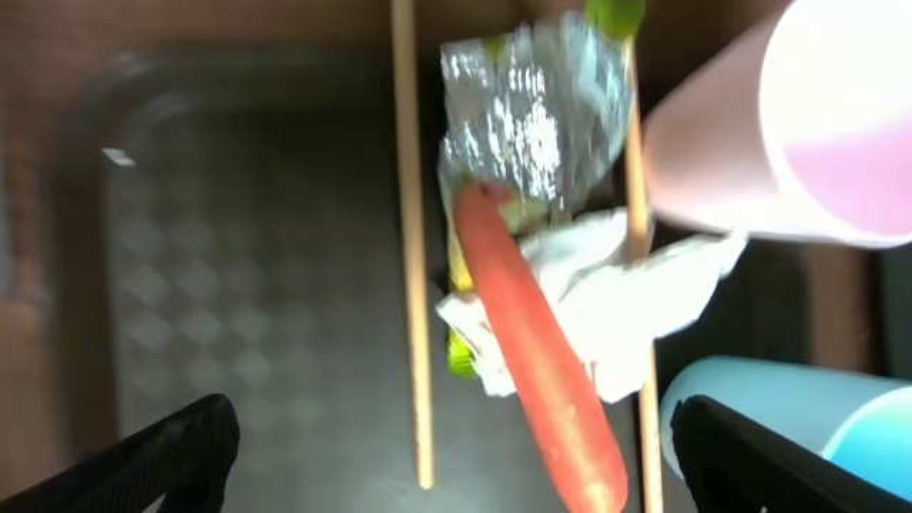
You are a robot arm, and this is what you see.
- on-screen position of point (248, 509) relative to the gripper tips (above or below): Below
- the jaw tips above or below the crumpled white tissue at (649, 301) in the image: Below
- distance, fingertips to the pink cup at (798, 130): 0.178 m
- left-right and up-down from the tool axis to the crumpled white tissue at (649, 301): 0.075 m right and 0.022 m down
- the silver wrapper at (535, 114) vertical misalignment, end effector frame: 0.044 m up
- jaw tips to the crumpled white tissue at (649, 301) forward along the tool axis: 0.083 m
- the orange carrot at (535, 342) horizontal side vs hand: Right
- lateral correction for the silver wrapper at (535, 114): Right
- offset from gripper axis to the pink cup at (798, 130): 0.133 m right and 0.038 m up
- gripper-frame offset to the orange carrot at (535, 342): 0.029 m right, 0.032 m down and 0.070 m forward
